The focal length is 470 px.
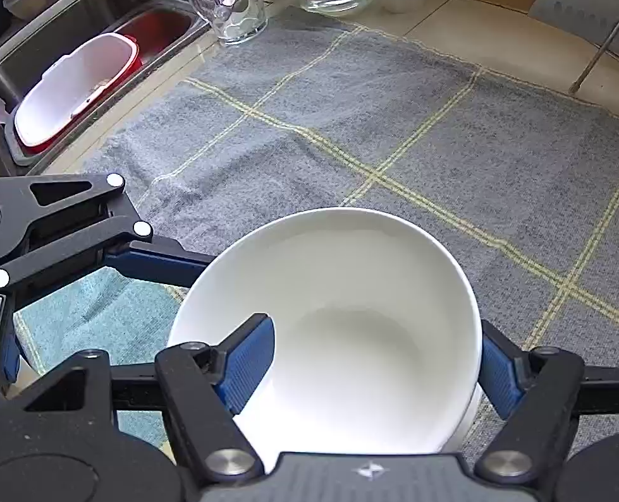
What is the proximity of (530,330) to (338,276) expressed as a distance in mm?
140

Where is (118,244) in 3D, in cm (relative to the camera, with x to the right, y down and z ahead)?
(-7.5, -0.1, 17.3)

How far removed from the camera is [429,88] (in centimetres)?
36.4

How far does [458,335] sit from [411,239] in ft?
0.119

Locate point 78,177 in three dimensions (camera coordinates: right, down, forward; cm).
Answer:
(-9.8, -2.9, 18.0)

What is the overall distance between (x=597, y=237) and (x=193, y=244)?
0.280m

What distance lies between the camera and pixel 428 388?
0.459 ft

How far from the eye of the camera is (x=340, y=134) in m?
0.358

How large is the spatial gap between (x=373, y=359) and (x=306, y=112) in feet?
0.924

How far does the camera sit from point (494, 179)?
0.998 feet

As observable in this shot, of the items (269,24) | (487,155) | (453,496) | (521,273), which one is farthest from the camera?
(269,24)

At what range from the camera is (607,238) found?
25.7 centimetres

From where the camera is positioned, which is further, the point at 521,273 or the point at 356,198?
the point at 356,198

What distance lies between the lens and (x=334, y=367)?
16.2 cm

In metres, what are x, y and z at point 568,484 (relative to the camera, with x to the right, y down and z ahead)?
(0.032, 0.031, 0.048)

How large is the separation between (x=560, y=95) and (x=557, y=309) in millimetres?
195

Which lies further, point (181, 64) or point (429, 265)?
point (181, 64)

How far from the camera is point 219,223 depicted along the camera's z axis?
347 mm

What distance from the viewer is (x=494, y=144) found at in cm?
32.2

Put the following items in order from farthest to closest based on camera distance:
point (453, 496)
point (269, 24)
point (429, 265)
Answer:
point (269, 24), point (429, 265), point (453, 496)

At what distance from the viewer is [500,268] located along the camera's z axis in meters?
0.268

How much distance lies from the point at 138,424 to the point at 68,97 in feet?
1.838
